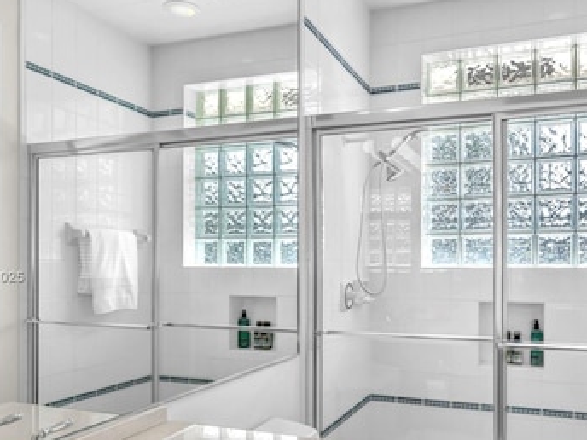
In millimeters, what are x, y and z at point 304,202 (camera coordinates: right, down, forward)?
(53, -67, 2307)

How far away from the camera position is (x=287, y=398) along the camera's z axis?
7.20 feet

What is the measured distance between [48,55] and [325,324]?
57.8 inches

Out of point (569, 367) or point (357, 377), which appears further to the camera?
point (357, 377)

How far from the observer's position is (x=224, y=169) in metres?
2.04

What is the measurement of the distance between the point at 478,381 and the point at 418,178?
0.87 metres

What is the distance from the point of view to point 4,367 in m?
1.10

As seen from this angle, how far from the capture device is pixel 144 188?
1598mm

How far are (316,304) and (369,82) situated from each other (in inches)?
56.9

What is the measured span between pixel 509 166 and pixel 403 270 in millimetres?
596

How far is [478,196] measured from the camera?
7.06 feet

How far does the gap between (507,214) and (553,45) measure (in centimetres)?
127

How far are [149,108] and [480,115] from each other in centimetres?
120

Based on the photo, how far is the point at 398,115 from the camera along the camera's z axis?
2248 millimetres

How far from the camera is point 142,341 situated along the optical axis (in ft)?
5.09

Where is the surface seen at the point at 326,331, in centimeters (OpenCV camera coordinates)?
(15, 48, 231)

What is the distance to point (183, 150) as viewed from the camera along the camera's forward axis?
1.80m

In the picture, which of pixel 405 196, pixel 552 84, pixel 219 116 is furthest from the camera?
pixel 552 84

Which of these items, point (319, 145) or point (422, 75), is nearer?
point (319, 145)

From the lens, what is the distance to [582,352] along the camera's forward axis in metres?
1.96

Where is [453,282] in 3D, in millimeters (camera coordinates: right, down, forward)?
(662, 258, 2224)

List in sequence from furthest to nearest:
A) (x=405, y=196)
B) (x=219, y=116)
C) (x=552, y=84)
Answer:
(x=552, y=84) → (x=405, y=196) → (x=219, y=116)

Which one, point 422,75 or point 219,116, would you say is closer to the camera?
point 219,116
